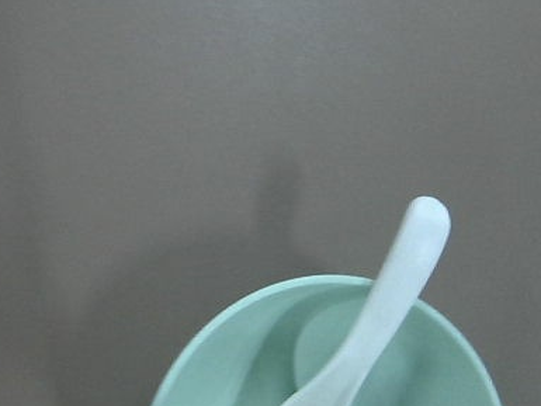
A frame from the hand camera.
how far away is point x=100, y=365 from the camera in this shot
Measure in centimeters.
26.8
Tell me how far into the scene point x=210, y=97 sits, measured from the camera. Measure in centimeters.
30.3
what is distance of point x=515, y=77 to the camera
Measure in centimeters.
34.6
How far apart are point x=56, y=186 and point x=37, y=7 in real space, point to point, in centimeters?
8.2
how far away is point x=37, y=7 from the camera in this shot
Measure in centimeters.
29.1
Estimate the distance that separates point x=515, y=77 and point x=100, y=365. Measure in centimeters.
24.9
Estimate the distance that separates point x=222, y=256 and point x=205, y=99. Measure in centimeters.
7.3
